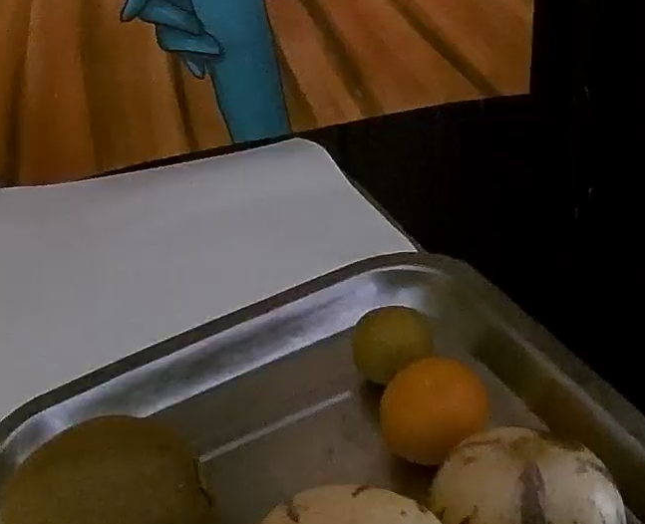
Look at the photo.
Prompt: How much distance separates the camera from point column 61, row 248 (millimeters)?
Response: 393 millimeters

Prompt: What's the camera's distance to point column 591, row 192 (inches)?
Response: 35.4 inches

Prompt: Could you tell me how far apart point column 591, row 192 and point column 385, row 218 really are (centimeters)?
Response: 60.1 centimeters

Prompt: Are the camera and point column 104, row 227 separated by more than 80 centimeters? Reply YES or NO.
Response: NO

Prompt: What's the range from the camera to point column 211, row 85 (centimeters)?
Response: 70.6 centimeters

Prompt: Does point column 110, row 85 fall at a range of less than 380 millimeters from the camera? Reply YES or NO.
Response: NO

